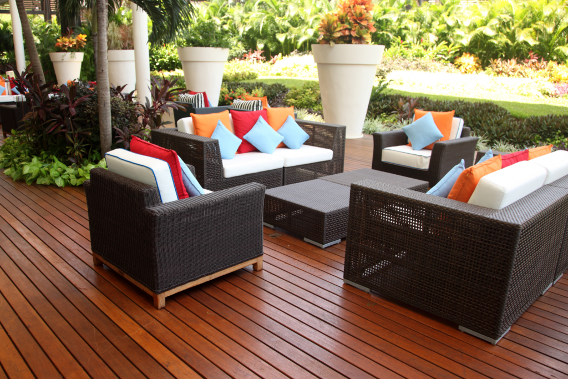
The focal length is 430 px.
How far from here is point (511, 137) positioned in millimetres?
7449

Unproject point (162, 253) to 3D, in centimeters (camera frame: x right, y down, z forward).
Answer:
(-67, 35, 238)

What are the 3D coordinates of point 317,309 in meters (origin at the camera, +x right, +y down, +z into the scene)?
(0.19, 0.70, 2.52)

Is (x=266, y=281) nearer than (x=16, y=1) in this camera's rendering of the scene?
Yes

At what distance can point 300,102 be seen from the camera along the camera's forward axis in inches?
437

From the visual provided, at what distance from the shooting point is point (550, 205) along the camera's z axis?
2289 millimetres

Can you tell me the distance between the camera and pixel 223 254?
269cm

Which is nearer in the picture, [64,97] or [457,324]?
[457,324]

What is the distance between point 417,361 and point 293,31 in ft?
59.6

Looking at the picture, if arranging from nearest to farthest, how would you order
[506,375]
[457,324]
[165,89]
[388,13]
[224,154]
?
[506,375], [457,324], [224,154], [165,89], [388,13]

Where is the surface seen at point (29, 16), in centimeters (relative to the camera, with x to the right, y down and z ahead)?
(-1075, -729, 1838)

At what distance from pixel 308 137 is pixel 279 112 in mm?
435

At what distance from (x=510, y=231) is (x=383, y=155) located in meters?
3.01

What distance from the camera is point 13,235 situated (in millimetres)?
3467

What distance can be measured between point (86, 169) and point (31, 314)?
9.18 feet

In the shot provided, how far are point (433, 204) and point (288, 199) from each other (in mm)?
1438

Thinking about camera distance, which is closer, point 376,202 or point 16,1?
point 376,202

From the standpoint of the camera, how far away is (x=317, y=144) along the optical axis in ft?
16.5

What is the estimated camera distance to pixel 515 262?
207 centimetres

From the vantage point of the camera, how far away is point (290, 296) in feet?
8.72

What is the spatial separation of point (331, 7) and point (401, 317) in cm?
1999

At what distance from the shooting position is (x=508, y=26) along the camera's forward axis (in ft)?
47.6

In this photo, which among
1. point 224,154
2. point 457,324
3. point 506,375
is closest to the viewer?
point 506,375
